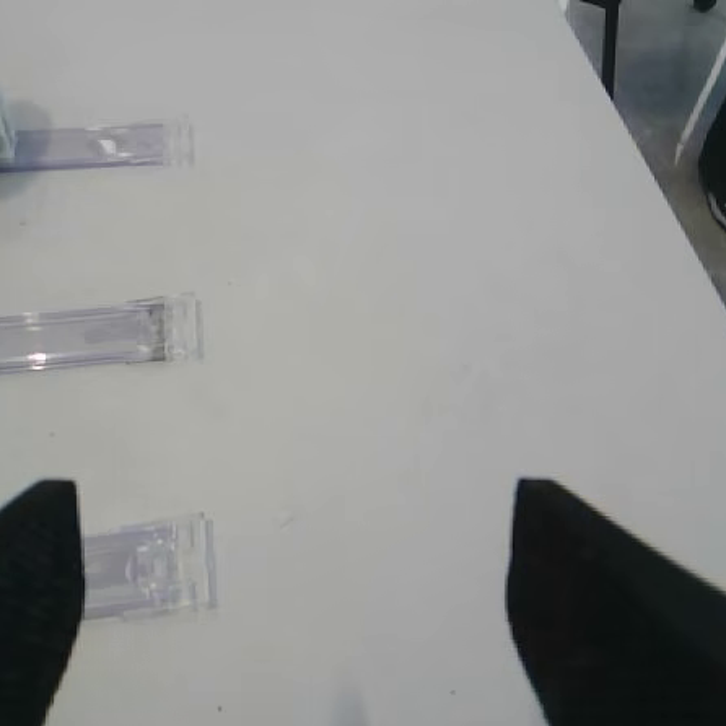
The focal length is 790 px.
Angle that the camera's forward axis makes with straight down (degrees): 37°
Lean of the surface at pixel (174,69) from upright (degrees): 90°
